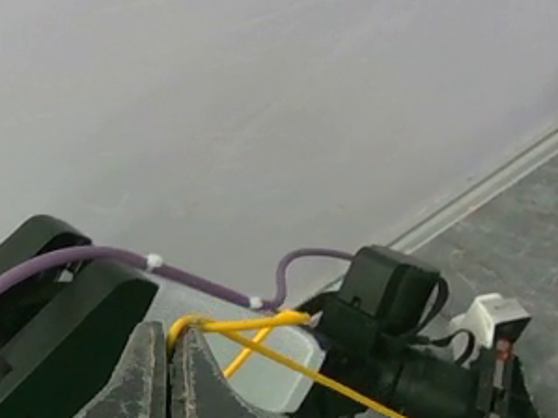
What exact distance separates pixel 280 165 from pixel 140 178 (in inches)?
5.91

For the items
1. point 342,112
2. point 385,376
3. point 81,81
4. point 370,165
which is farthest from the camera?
point 370,165

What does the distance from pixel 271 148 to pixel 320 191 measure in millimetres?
90

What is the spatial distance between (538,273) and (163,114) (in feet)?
1.271

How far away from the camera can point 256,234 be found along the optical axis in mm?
780

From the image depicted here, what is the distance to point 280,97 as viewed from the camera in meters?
0.705

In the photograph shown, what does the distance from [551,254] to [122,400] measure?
2.309 feet

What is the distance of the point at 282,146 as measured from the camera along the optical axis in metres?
0.736

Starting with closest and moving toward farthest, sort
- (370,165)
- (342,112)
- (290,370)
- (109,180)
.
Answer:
(290,370), (109,180), (342,112), (370,165)

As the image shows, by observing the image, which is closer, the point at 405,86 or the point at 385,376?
the point at 385,376

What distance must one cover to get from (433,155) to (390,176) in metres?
0.057

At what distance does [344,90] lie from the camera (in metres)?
0.738

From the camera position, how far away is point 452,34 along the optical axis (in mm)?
771

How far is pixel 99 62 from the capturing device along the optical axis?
1.954 feet

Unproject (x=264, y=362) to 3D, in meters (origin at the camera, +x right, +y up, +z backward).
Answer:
(-0.010, -0.096, -0.452)

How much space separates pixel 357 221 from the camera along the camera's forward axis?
2.770 feet

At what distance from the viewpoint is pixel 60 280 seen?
36.0 cm

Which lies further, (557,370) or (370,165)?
(370,165)

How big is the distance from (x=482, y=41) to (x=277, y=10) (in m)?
0.254

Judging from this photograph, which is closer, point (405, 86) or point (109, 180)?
point (109, 180)

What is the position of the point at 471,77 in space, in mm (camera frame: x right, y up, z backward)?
(201, 138, -816)

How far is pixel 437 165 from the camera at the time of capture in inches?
33.94

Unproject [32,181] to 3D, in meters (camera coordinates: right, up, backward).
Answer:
(-0.215, 0.024, -0.618)
